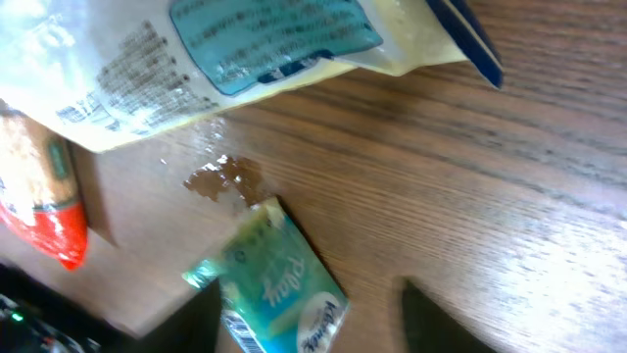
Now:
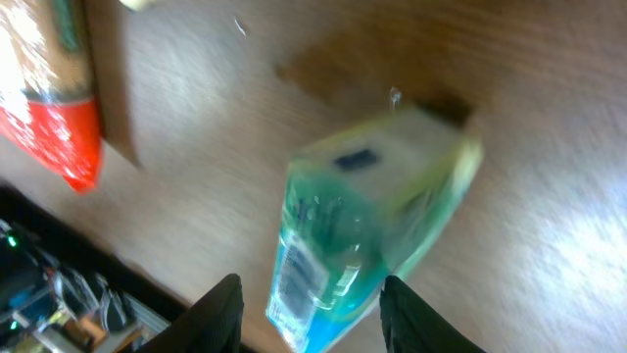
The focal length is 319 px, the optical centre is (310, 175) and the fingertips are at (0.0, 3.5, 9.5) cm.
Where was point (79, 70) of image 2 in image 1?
[69, 187]
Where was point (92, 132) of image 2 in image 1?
[80, 225]
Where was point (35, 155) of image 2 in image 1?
[39, 247]
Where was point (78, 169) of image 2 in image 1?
[70, 252]
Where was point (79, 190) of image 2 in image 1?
[71, 268]
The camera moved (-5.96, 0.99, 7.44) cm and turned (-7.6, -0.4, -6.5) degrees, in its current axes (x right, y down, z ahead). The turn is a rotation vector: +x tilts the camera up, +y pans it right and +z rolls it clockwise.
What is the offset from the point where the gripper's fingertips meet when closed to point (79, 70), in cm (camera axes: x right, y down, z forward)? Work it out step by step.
Same point in image 1: (69, 187)
Lens distortion: small
Without the rotation = (69, 187) rotated by (7.6, 0.4, 6.5) degrees = (73, 117)
Disparity in y = 117 - 70 = 47 px
Pixels from centre = 117 - 175 = -58 px
Depth = (focal length * move down - pixels from centre * move ahead) / disparity = (319 * 0.99 - (-58) * 7.44) / 47 = (315.81 - (-431.52)) / 47 = 747.33 / 47 = 15.9 cm
Right of the camera ≈ -11.7 cm
Down from the camera ≈ -5.3 cm
Offset = (right, down, depth) - fingertips = (-11.7, -5.3, 15.9) - (0.0, 3.5, 9.5) = (-11.7, -8.8, 6.4) cm
Between the fingers? no
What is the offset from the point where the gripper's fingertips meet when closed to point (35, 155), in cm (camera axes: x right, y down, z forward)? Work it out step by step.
Same point in image 1: (39, 247)
Lens distortion: small, but there's too little parallax to triangulate reliably
Estimated depth ≈ 18.2 cm
Right of the camera ≈ -15.9 cm
Down from the camera ≈ -1.1 cm
Offset = (right, down, depth) - fingertips = (-15.9, -1.1, 18.2) - (0.0, 3.5, 9.5) = (-15.9, -4.6, 8.7) cm
Between the fingers? no
